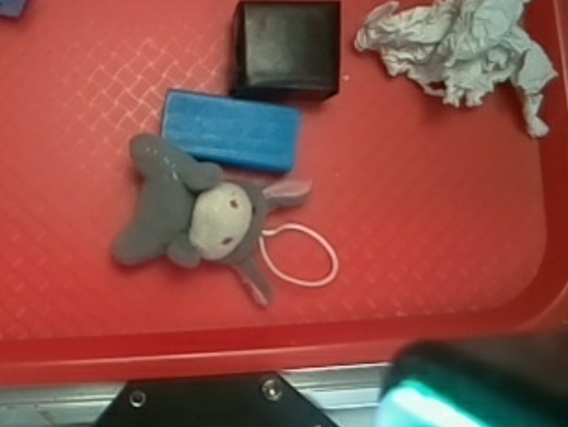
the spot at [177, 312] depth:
277 millimetres
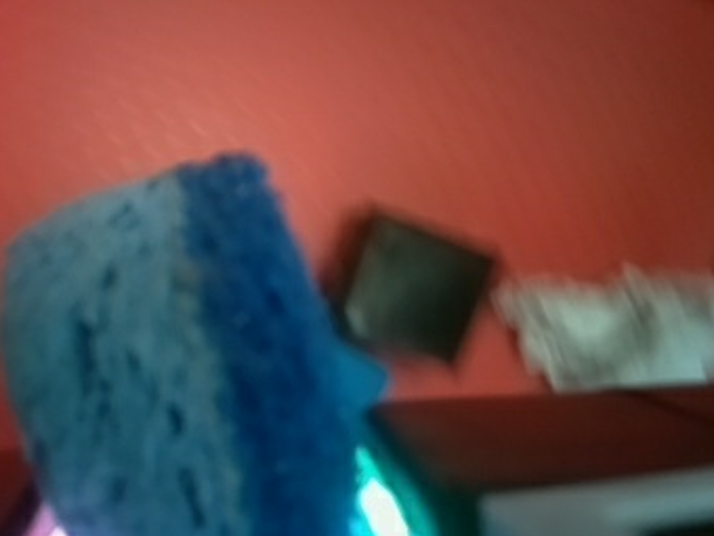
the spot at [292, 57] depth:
216 millimetres
